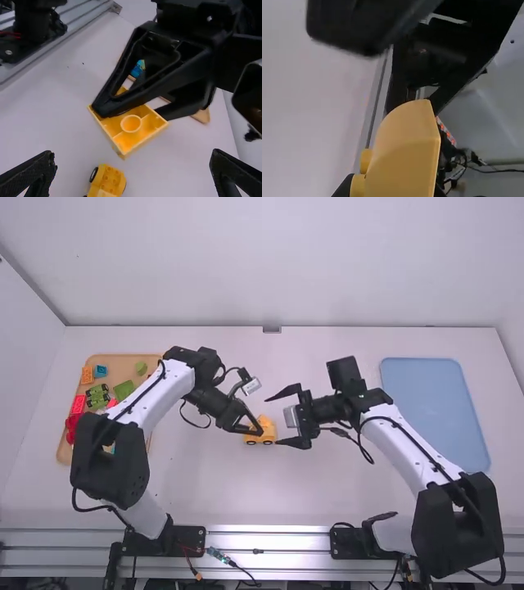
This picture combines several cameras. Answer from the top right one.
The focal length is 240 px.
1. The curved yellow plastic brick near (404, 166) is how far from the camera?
6.2 cm
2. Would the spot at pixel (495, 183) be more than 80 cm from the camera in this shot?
yep
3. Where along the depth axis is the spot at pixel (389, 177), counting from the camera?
6.3 cm
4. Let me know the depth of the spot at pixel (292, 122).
30.1 cm
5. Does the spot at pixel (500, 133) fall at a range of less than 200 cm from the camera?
yep
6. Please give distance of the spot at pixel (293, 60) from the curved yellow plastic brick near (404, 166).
30.1 cm
